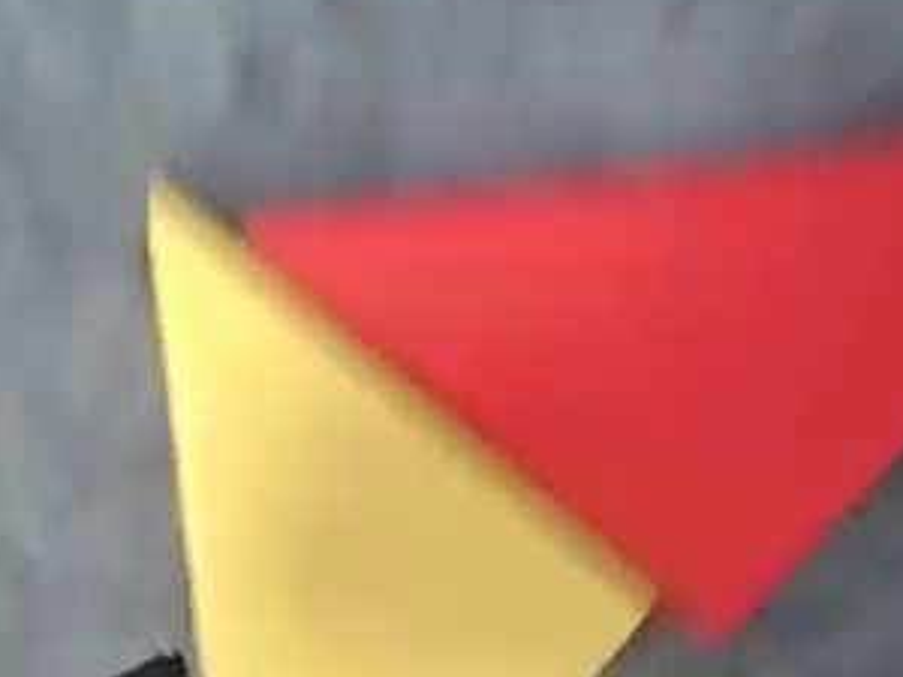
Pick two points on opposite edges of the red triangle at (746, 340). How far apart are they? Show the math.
Real size: about 4.5 cm
Edges: (723, 161), (777, 581)
Size in pixels = sqrt((777 - 723)^2 + (581 - 161)^2) = 423 px
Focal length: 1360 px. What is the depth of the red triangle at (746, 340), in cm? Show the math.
Depth = focal length * real size / size in pixels = 1360 * 4.5 / 423 = 14.5 cm
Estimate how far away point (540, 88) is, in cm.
14.4
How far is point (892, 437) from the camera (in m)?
0.144
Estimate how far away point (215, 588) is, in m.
0.147
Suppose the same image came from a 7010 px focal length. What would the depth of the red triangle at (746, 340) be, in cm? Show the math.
Depth = focal length * real size / size in pixels = 7010 * 4.5 / 423 = 74.6 cm
